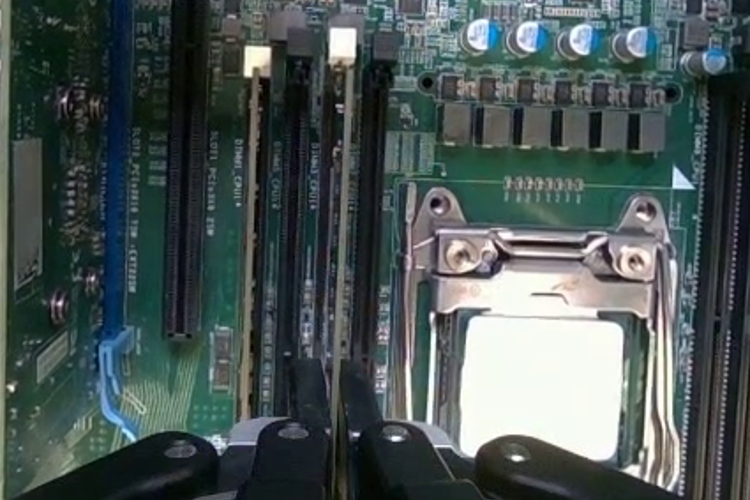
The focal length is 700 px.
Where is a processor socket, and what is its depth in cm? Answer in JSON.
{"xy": [542, 340], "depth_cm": 18.2}
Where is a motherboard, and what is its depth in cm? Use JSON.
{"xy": [67, 181], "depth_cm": 14.7}
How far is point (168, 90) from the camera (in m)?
0.185
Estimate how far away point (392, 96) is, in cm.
18.6
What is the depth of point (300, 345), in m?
0.185
